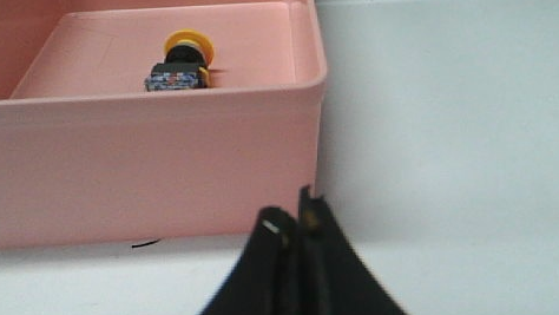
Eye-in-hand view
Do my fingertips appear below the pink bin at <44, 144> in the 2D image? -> Yes.
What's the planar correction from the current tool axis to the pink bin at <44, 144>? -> 118 mm left and 50 mm down.
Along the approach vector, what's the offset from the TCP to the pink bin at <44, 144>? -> 150 mm.
